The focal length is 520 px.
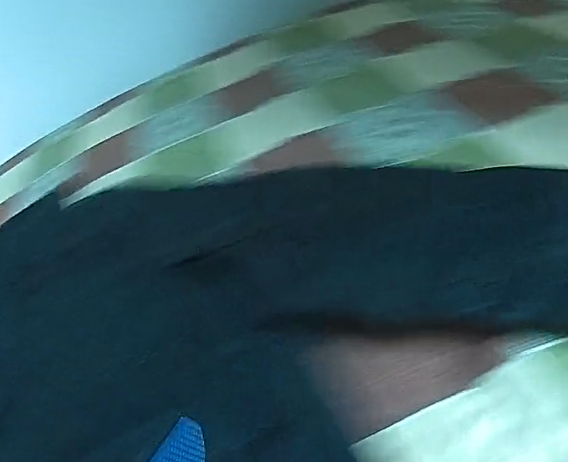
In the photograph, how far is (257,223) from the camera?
349 mm

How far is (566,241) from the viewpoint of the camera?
0.246m

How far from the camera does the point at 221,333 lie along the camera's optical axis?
282mm

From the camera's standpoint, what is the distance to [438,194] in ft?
1.039

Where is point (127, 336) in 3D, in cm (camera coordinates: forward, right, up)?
(31.6, -10.3, -6.4)

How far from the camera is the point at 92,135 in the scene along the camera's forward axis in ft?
2.237

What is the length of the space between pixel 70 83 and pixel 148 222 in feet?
1.550

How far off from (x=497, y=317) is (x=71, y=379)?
263mm

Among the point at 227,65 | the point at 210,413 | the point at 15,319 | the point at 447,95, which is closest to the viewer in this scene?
the point at 210,413

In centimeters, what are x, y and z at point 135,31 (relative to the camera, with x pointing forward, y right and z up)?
(73.1, -24.2, 30.5)

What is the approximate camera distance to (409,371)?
253 millimetres

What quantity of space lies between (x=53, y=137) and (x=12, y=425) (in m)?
0.554

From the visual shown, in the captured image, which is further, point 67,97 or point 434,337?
point 67,97

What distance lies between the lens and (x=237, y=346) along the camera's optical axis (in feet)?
0.891

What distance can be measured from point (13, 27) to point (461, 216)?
739 mm

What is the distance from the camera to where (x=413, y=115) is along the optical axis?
1.474 feet

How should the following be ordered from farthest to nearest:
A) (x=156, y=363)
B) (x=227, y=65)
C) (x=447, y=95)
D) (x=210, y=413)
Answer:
(x=227, y=65), (x=447, y=95), (x=156, y=363), (x=210, y=413)

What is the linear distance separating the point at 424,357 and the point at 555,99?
293 mm

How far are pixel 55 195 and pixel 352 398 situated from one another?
405 mm

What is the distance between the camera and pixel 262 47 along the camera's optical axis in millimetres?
708

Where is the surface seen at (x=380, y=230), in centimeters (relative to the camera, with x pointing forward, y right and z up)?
(30.1, 5.7, 0.1)

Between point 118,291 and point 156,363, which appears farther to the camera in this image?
point 118,291

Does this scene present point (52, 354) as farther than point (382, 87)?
No
